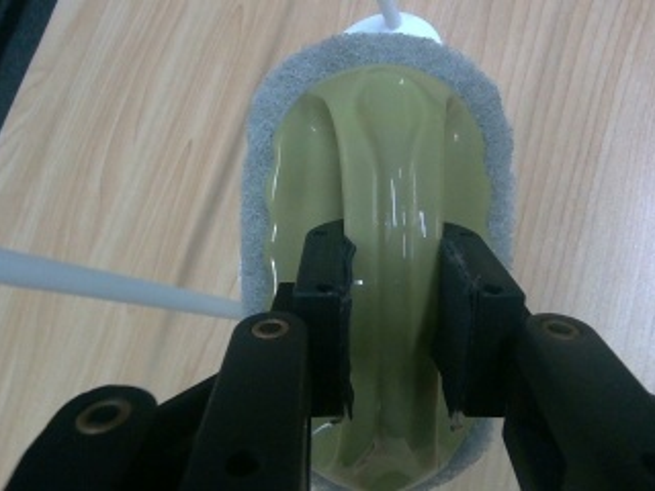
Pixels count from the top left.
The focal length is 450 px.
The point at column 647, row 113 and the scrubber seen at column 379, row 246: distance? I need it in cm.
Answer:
17.4 centimetres.
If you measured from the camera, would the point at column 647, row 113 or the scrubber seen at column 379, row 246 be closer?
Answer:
The scrubber seen at column 379, row 246.
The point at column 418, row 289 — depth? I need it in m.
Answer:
0.094 metres.
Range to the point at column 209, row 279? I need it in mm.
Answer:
262 millimetres.
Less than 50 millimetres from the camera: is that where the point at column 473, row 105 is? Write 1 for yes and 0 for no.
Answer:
0
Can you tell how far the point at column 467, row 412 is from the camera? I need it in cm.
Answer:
8.1 centimetres.
